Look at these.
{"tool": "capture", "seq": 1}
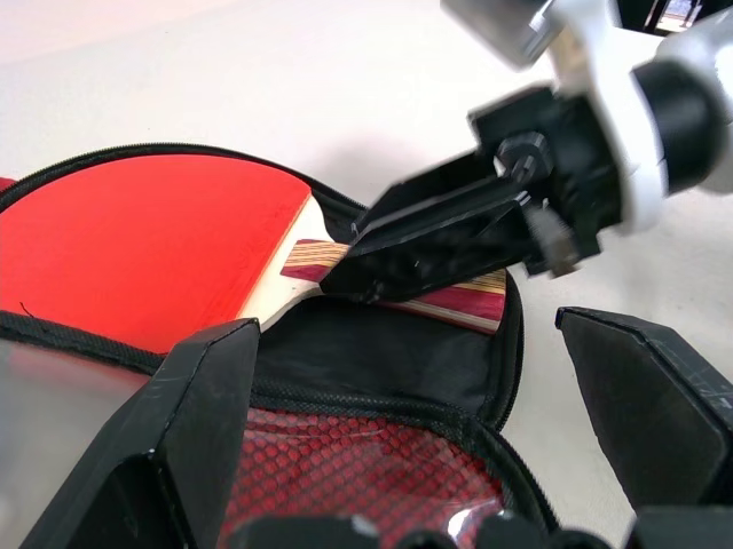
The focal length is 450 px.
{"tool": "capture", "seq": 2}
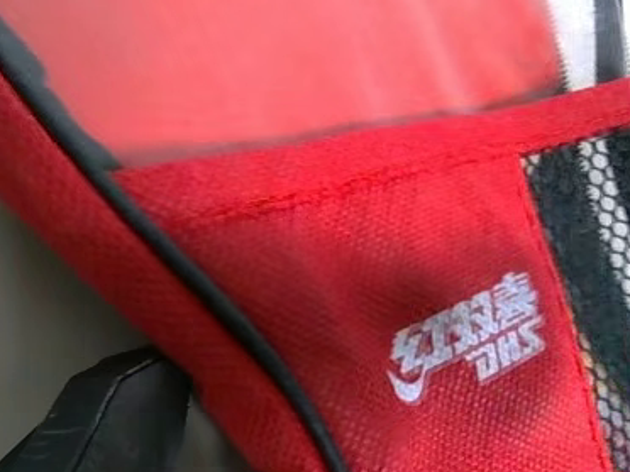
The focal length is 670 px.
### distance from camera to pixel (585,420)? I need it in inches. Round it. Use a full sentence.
The scene depth at pixel (585,420) is 5 inches.

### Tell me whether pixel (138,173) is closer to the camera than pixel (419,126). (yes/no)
yes

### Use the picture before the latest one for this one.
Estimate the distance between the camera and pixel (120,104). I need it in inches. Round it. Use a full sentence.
The distance from the camera to pixel (120,104) is 13 inches.

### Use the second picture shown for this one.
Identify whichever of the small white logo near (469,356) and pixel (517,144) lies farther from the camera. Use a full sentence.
When the small white logo near (469,356) and pixel (517,144) are compared by camera distance, the farther is pixel (517,144).

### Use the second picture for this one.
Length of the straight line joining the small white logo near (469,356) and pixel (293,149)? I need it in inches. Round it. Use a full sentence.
The straight-line distance between the small white logo near (469,356) and pixel (293,149) is 2 inches.

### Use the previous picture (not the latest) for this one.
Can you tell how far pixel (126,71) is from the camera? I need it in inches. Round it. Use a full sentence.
Measured from the camera, pixel (126,71) is 15 inches away.

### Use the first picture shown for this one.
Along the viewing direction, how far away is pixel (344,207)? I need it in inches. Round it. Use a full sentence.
Pixel (344,207) appears at a camera distance of 9 inches.

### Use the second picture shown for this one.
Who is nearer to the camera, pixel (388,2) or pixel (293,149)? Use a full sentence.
Of pixel (388,2) and pixel (293,149), the one in front from the camera's view is pixel (293,149).

